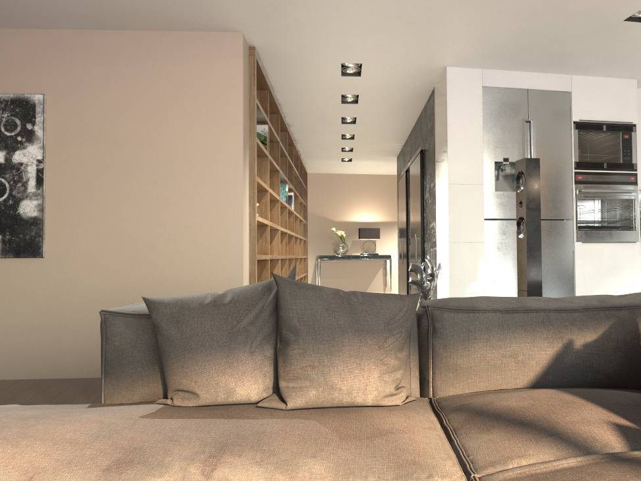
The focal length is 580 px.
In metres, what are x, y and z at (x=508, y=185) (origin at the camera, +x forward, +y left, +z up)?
(5.13, -1.71, 0.50)

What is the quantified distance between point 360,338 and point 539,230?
1.18 m

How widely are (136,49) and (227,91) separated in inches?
28.1

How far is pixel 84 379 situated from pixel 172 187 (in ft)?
4.86

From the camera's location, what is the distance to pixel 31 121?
437 centimetres

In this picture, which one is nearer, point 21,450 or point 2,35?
point 21,450

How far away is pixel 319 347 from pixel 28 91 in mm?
3712

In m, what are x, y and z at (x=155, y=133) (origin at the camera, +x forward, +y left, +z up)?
(4.36, 1.18, 0.77)

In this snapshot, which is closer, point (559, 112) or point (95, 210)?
point (95, 210)

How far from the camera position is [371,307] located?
1759 millimetres

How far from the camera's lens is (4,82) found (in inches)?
174

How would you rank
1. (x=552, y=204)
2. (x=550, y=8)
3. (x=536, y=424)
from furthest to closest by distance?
(x=552, y=204)
(x=550, y=8)
(x=536, y=424)

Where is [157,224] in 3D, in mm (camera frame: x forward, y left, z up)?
(4338, 1162, 119)

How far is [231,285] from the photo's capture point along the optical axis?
14.1 ft

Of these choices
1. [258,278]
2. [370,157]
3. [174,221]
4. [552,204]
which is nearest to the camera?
[174,221]

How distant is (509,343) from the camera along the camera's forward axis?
72.3 inches

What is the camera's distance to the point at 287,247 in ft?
24.2

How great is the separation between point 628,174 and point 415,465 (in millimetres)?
4889

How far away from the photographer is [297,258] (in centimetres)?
921

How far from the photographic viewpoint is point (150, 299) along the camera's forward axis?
183 cm

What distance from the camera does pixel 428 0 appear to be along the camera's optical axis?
371cm

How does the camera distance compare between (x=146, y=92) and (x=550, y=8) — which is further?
(x=146, y=92)

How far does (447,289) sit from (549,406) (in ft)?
11.7
